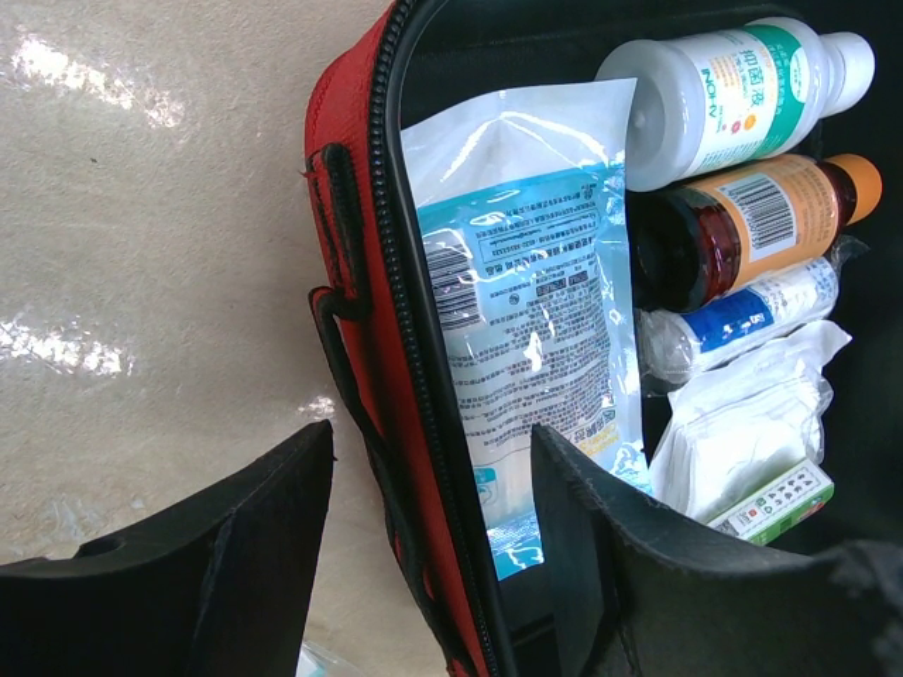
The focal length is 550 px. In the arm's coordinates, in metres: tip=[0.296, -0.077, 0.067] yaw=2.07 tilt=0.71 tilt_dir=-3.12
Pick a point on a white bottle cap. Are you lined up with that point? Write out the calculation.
White bottle cap: pixel (857, 57)
Spot straight below the gripper: (430, 433)
Offset right in the picture ≈ 0.161 m
Offset up in the picture ≈ 0.113 m
Picture right, in the arm's axes = (cos(yaw), sin(yaw)) = (cos(2.07), sin(2.07)) = (-0.479, 0.878)
Picture up, in the arm's axes = (-sin(yaw), cos(yaw)) = (-0.878, -0.479)
Move = offset right × picture right + offset up × picture up = 0.161 × (-0.479, 0.878) + 0.113 × (-0.878, -0.479) = (-0.176, 0.087) m
New position = tip + move = (0.296, -0.077) + (-0.176, 0.087) = (0.120, 0.010) m
Distance to move = √((-0.176)² + 0.087²) = 0.196 m
Lined up (within 0.02 m)? 0.196 ≥ 0.02, so no
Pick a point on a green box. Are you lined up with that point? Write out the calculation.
Green box: pixel (797, 494)
Spot straight below the gripper: (430, 433)
Offset right in the picture ≈ 0.165 m
Offset up in the picture ≈ -0.055 m
Picture right, in the arm's axes = (cos(yaw), sin(yaw)) = (cos(2.07), sin(2.07)) = (-0.479, 0.878)
Picture up, in the arm's axes = (-sin(yaw), cos(yaw)) = (-0.878, -0.479)
Move = offset right × picture right + offset up × picture up = 0.165 × (-0.479, 0.878) + (-0.055) × (-0.878, -0.479) = (-0.031, 0.171) m
New position = tip + move = (0.296, -0.077) + (-0.031, 0.171) = (0.265, 0.094) m
Distance to move = √((-0.031)² + 0.171²) = 0.174 m
Lined up (within 0.02 m)? 0.174 ≥ 0.02, so no
